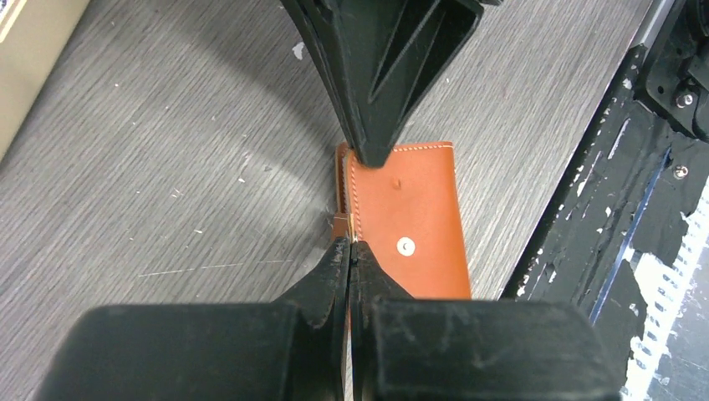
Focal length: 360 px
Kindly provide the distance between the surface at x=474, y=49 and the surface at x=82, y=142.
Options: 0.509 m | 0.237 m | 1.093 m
0.237 m
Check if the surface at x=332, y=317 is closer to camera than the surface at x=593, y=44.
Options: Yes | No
Yes
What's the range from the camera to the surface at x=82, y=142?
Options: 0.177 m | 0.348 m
0.177 m
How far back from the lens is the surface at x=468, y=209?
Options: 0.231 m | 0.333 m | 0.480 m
0.231 m
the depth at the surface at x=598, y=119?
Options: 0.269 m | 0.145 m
0.269 m
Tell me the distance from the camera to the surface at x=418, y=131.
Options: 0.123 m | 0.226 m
0.226 m
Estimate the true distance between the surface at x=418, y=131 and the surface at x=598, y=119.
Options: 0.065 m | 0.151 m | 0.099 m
0.151 m
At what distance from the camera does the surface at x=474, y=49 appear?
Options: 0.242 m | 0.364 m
0.242 m
